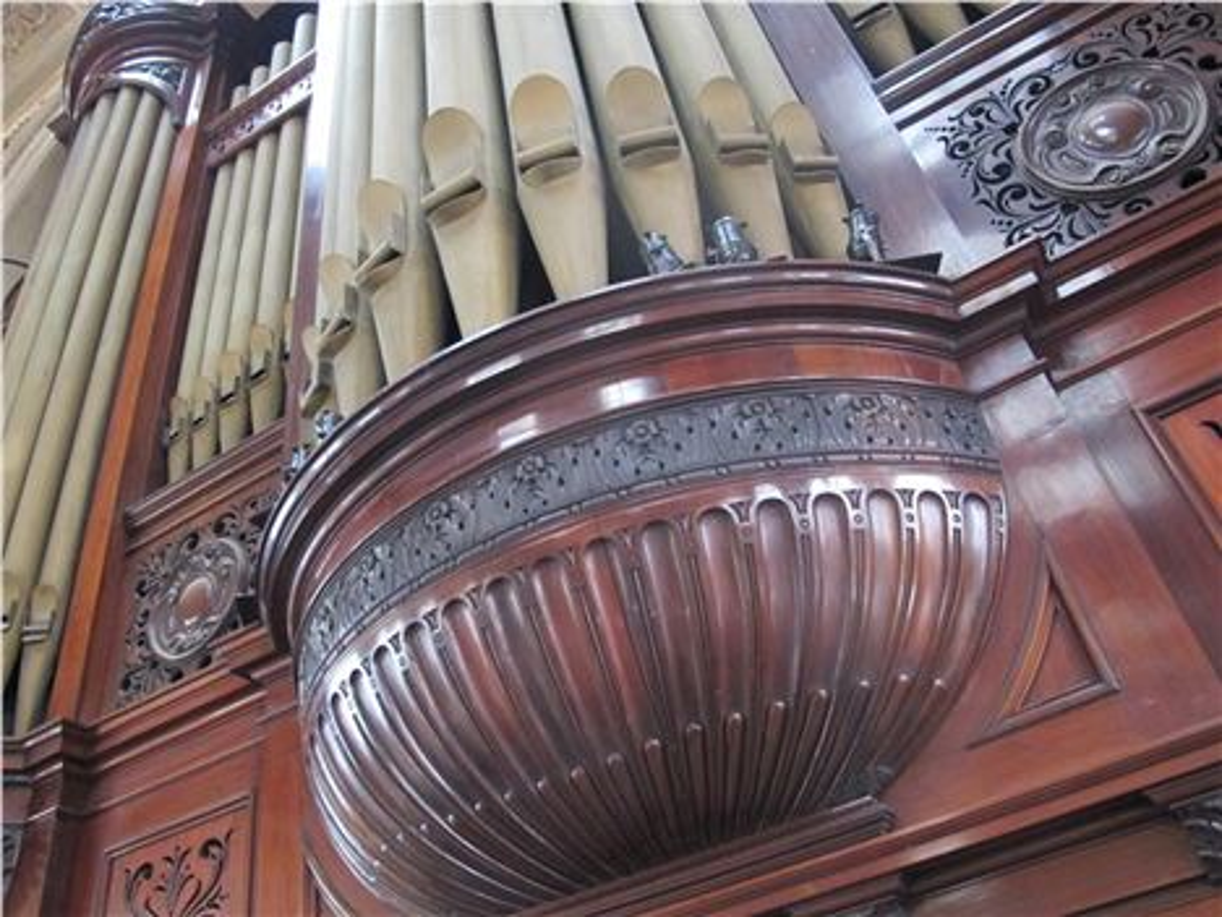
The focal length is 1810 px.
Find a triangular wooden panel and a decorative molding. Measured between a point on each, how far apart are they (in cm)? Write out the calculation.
Triangular wooden panel: pixel (1053, 664), depth ≈ 378.3 cm
Decorative molding: pixel (635, 474), depth ≈ 387.7 cm
Difference across the image ≈ 95.6 cm
Depth difference = 387.7 - 378.3 = 9.4 cm
Distance = √(difference across the image² + depth difference²) = √(95.6² + 9.4²) = 96.1 cm
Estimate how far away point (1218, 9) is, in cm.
455.2
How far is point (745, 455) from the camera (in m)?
3.88
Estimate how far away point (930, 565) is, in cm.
385.0
